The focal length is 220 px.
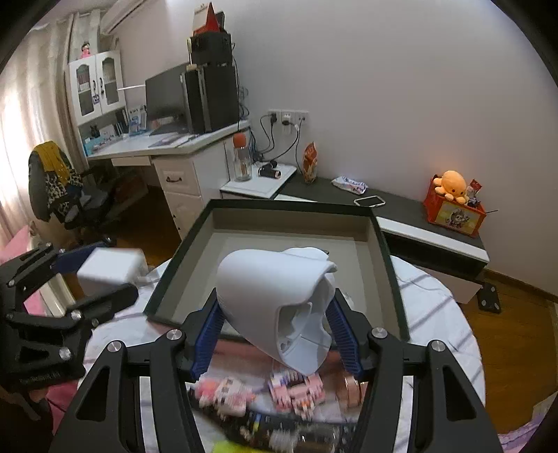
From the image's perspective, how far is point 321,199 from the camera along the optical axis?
3.305 feet

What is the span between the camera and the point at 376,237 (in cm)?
28.8

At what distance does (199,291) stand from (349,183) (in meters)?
1.03

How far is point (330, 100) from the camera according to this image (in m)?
0.90

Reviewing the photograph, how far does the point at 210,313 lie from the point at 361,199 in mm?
1045

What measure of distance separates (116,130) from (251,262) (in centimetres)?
235.9

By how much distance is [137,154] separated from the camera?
93.7cm

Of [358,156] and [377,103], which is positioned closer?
[377,103]

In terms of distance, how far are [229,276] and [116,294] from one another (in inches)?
3.34

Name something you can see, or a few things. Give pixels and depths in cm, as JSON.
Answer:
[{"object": "tray", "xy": [279, 237], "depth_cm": 35.3}, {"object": "striped cloth", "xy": [436, 314], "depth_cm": 21.9}, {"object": "red box", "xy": [453, 216], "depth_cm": 76.1}]

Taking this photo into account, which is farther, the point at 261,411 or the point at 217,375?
the point at 217,375

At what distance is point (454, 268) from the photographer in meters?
0.75

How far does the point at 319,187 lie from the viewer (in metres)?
1.10

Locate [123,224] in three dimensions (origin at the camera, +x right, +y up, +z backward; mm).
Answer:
(-1387, 123, -1617)

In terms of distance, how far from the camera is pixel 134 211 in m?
1.77

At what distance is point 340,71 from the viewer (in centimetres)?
77.1

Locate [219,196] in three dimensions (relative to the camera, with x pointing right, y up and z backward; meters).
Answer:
(-0.293, 0.222, -1.098)

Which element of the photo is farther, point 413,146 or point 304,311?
point 413,146
